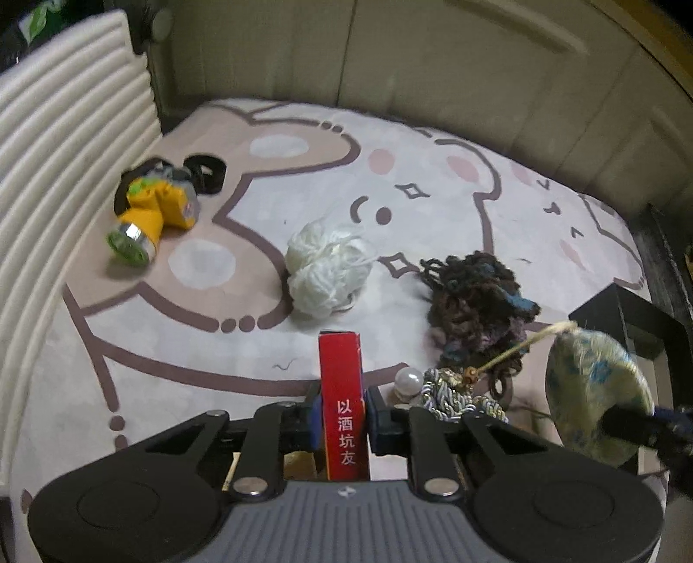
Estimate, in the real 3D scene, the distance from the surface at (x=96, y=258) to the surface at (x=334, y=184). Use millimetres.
246 millimetres
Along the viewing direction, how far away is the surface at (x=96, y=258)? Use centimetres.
24.2 centimetres
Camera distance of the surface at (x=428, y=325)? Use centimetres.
24.7 centimetres
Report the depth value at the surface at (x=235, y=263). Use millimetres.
252 millimetres
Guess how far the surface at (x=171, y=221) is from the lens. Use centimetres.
25.0 centimetres
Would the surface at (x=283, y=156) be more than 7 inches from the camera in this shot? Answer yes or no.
Yes
